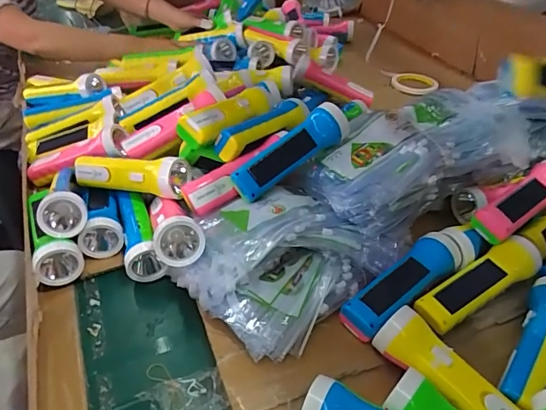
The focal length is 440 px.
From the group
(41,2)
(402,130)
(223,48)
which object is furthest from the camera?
(41,2)

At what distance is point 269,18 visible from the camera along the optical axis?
1024 millimetres

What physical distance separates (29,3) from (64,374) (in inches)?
40.97

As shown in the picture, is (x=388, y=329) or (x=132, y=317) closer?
(x=388, y=329)

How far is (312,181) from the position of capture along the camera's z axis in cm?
55.9

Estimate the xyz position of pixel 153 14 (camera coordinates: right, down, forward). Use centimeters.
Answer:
(-28.8, -46.0, 105.0)

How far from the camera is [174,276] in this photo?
1.663 feet

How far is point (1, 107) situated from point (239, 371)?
117.3 cm

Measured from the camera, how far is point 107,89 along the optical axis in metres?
0.766

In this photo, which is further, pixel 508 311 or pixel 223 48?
pixel 223 48

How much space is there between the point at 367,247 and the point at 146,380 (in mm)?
279

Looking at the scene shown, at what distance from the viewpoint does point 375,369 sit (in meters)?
0.440

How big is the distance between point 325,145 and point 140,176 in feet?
0.800

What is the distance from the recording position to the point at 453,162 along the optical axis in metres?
0.511

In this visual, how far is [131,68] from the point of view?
85.7 cm

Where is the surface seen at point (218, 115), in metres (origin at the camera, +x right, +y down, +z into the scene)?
(-0.072, -0.118, 0.569)

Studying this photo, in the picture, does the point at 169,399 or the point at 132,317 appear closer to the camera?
the point at 169,399

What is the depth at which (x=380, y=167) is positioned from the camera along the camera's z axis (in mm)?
527

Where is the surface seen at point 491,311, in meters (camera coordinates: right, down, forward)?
(0.249, 0.121, 0.496)

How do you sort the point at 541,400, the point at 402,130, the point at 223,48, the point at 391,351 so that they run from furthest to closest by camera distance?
the point at 223,48
the point at 402,130
the point at 391,351
the point at 541,400

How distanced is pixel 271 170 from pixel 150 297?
0.215 meters

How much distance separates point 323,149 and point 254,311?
23.1 cm

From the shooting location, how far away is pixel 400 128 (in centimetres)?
56.3
